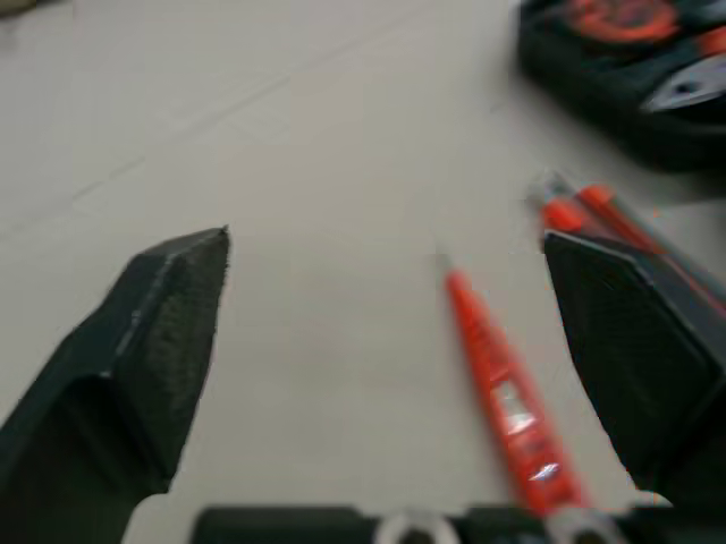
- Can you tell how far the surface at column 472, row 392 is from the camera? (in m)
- The camera is 0.172 m from the surface at column 472, row 392.
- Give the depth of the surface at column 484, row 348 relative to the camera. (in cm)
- It's roughly 17.9 cm from the lens.
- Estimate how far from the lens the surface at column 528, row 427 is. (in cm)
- 15.7 cm or so.
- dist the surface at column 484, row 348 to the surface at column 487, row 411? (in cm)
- ~2.5 cm
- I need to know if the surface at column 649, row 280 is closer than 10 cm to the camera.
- Yes
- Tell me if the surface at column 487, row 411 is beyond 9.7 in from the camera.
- No
